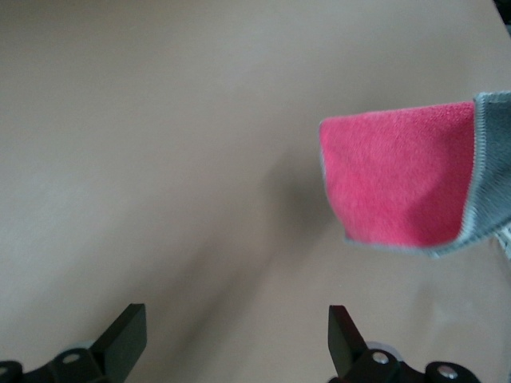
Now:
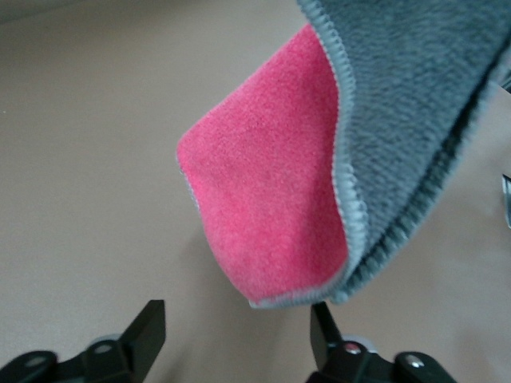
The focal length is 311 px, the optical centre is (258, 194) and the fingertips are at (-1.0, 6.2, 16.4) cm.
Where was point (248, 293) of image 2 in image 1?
[366, 238]
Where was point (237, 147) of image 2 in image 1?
[380, 152]
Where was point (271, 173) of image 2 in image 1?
[400, 177]
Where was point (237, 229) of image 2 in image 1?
[362, 199]
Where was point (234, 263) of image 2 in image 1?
[359, 219]
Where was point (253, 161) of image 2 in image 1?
[388, 165]
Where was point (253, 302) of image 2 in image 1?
[361, 243]
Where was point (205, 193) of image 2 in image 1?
[335, 166]
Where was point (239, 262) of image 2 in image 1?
[363, 220]
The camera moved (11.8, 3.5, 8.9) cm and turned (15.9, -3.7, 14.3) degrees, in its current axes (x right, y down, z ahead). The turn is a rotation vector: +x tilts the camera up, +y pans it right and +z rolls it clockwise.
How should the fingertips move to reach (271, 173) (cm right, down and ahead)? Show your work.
Same point in image 1: (400, 177)
Lens distortion: small
With the camera's turn undone = (400, 177) rotated by (-15.9, 3.7, -14.3) degrees = (428, 225)
Parallax in x = 428 - 271 = 157 px
Pixels from centre = 428 - 258 = 170 px
Depth = (focal length × move right - pixels from centre × move ahead) / parallax = (311 × 11.8 - 170 × 8.9) / 157 = (3669.8 - 1513) / 157 = 2156.8 / 157 = 13.7 cm
Right of the camera = (x - centre x) × depth / focal length = (271 - 258) × 13.7 / 311 = 0.6 cm
Down from the camera = (y - centre y) × depth / focal length = (173 - 194) × 13.7 / 311 = -0.9 cm
Offset = (right, down, depth) - fingertips = (0.6, -0.9, 13.7) - (-1.0, 6.2, 16.4) = (1.6, -7.1, -2.7) cm
Between the fingers? no
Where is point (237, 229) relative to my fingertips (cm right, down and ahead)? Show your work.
Same point in image 1: (362, 199)
Lens distortion: small
With the camera's turn undone = (362, 199) rotated by (-15.9, 3.7, -14.3) degrees = (398, 258)
Parallax in x = 398 - 237 = 161 px
Pixels from centre = 398 - 258 = 140 px
Depth = (focal length × move right - pixels from centre × move ahead) / parallax = (311 × 11.8 - 140 × 8.9) / 161 = (3669.8 - 1246) / 161 = 2423.8 / 161 = 15.1 cm
Right of the camera = (x - centre x) × depth / focal length = (237 - 258) × 15.1 / 311 = -1.0 cm
Down from the camera = (y - centre y) × depth / focal length = (229 - 194) × 15.1 / 311 = 1.7 cm
Offset = (right, down, depth) - fingertips = (-1.0, 1.7, 15.1) - (-1.0, 6.2, 16.4) = (0.0, -4.5, -1.3) cm
Between the fingers? no
